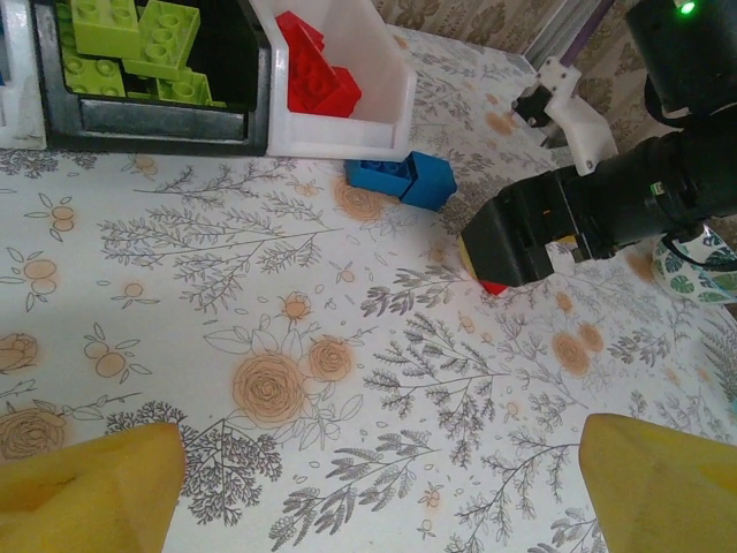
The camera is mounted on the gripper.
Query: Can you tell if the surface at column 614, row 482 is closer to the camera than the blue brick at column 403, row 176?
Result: yes
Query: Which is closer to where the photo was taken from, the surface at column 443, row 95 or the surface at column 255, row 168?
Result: the surface at column 255, row 168
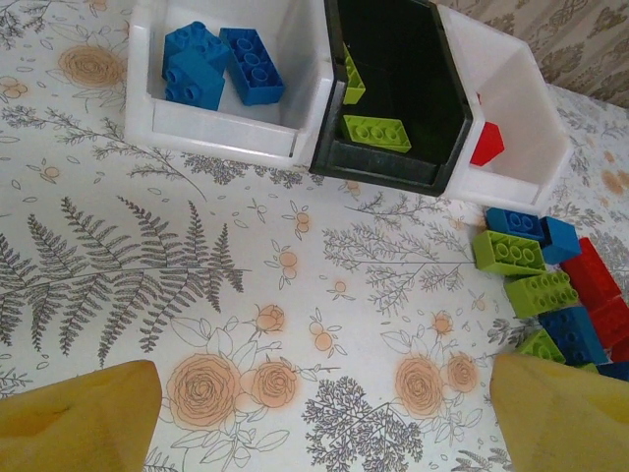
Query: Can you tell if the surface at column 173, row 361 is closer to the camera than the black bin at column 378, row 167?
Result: yes
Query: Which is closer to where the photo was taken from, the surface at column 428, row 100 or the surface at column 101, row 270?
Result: the surface at column 101, row 270
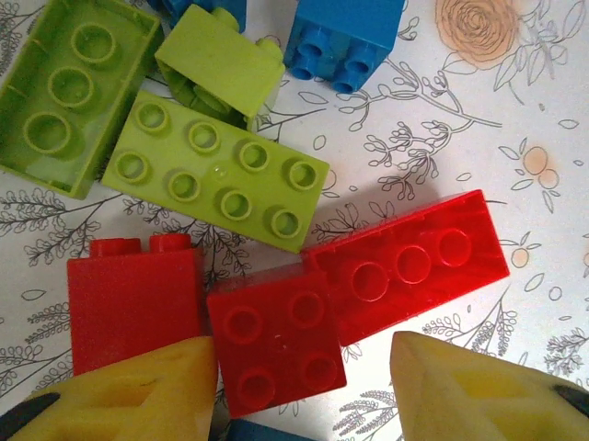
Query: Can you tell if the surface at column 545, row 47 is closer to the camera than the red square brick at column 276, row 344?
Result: no
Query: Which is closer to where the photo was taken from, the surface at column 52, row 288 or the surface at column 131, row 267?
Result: the surface at column 131, row 267
